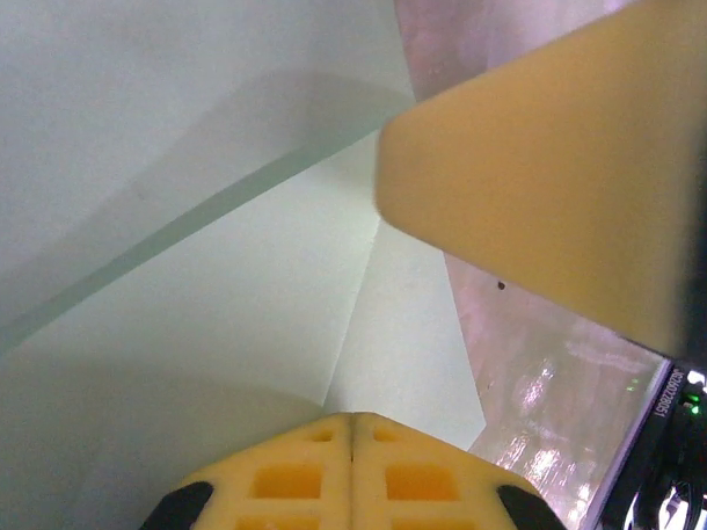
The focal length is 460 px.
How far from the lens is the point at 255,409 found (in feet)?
0.26

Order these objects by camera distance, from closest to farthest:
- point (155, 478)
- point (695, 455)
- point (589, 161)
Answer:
point (589, 161) < point (155, 478) < point (695, 455)

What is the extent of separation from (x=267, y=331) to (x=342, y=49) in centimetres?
5.2

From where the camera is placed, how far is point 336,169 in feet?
0.28

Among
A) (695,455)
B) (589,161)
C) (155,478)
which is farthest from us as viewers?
(695,455)

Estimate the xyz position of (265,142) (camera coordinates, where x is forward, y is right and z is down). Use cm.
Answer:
(7.3, -1.4, -2.0)

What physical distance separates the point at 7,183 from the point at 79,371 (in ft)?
0.08

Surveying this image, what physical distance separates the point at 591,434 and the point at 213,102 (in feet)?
0.73

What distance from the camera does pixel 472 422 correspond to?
0.435 feet

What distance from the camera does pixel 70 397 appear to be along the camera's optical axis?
0.194 ft

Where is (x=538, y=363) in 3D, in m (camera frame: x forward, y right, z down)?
(0.159, 0.064, 0.034)

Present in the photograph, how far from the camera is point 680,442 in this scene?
28.0 cm

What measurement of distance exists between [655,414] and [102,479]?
1.051ft

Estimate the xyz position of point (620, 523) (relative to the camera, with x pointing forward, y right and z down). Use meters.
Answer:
(0.245, 0.144, 0.140)

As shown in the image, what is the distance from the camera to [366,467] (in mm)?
68

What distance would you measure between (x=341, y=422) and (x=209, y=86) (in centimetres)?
6.1

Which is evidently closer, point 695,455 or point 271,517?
point 271,517

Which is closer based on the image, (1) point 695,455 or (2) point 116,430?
(2) point 116,430

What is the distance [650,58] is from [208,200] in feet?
0.19

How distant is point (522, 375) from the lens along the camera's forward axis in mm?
151

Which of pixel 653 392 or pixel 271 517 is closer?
pixel 271 517

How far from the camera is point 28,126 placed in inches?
2.03

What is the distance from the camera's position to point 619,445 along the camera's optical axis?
249mm
